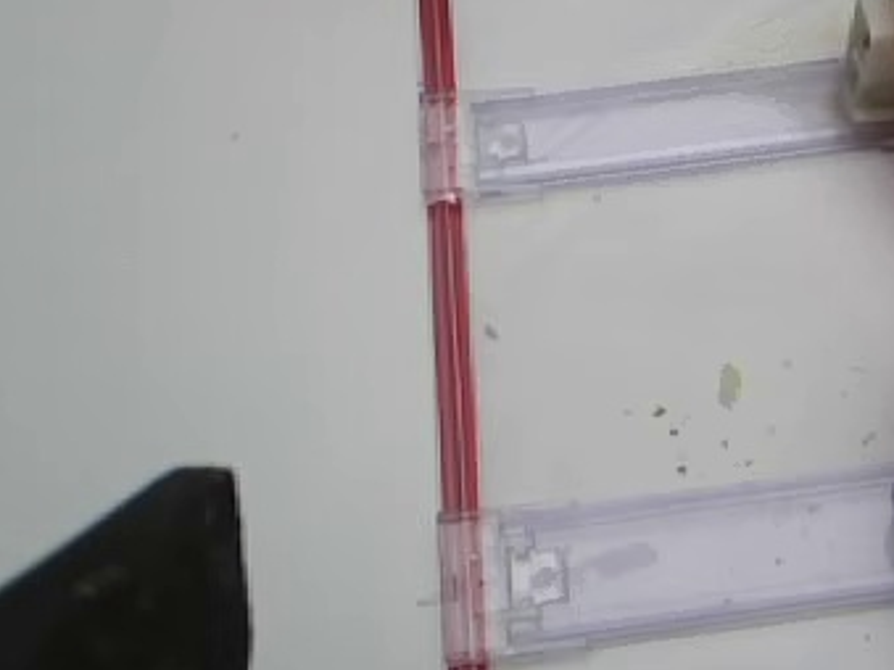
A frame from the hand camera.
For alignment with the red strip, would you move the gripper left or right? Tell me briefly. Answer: Left for the red strip.
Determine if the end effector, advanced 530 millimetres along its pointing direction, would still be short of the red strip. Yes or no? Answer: No
